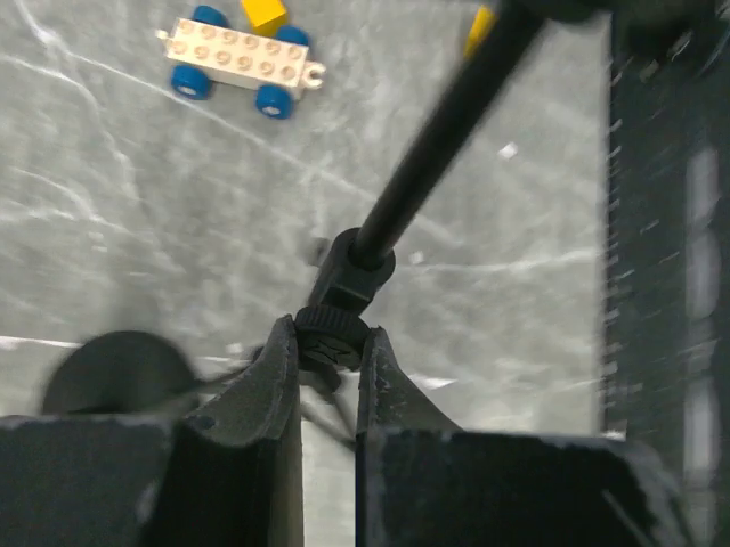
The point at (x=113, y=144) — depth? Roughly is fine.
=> About 36 cm.
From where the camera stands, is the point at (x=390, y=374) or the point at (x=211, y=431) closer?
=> The point at (x=211, y=431) is nearer.
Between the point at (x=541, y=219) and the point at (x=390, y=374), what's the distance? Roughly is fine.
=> My estimate is 29 cm.
